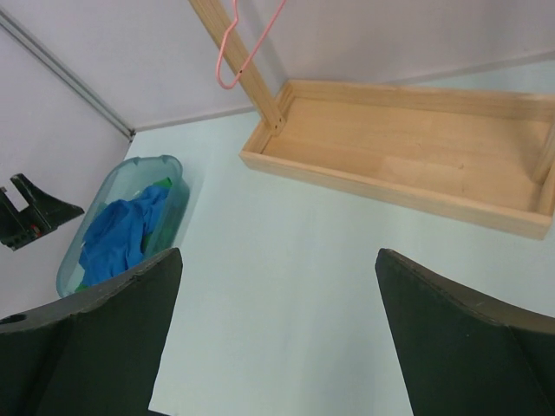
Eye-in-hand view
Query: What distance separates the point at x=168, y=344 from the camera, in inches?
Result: Approximately 25.7 inches.
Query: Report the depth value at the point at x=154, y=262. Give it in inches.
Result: Approximately 4.7 inches.
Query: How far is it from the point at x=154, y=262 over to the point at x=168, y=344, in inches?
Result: Approximately 24.1 inches.
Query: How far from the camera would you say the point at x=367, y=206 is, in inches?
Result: Approximately 24.8 inches.
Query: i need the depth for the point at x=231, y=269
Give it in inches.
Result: Approximately 26.8 inches.
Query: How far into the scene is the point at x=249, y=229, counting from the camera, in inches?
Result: Approximately 28.0 inches.
